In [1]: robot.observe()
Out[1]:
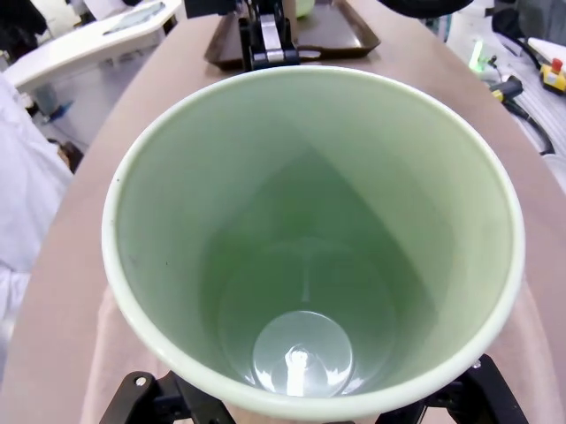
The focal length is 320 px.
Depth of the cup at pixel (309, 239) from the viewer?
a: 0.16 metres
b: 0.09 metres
a: 0.16 metres
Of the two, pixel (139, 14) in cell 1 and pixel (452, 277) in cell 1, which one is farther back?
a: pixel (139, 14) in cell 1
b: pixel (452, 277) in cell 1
a: pixel (139, 14) in cell 1
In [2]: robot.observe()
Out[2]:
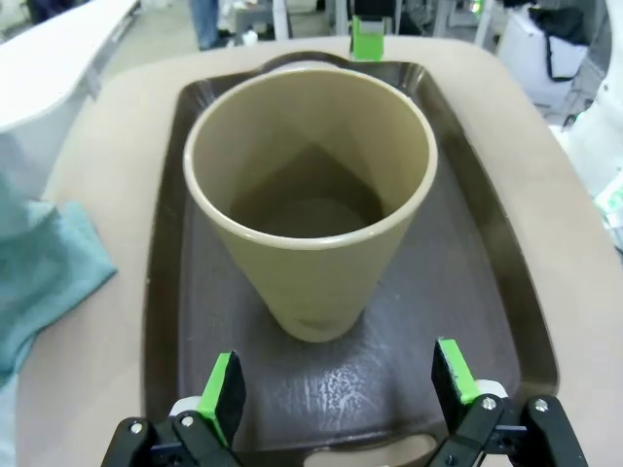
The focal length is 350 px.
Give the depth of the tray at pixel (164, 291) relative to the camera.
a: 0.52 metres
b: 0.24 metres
b: 0.24 metres
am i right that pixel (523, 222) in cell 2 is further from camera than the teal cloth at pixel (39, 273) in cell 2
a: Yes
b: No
a: Yes
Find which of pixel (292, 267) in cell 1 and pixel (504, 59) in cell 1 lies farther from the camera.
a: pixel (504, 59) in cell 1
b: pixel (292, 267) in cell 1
a: pixel (504, 59) in cell 1
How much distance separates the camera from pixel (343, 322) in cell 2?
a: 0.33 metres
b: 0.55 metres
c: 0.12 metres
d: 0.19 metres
d: 0.19 metres
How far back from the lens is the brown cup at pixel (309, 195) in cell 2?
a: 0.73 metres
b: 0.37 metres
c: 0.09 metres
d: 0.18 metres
d: 0.18 metres
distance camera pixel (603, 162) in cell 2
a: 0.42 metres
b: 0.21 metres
a: 0.42 metres
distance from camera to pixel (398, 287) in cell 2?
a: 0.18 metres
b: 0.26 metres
b: 0.26 metres
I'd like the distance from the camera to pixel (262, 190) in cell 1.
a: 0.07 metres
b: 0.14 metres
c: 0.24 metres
b: 0.14 metres
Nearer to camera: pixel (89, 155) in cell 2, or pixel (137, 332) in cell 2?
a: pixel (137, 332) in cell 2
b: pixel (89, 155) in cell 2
a: pixel (137, 332) in cell 2
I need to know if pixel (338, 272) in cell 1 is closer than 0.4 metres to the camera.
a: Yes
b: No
a: Yes
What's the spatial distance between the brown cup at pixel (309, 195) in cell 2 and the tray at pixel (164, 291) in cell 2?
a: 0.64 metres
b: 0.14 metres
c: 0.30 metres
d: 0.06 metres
b: 0.14 metres
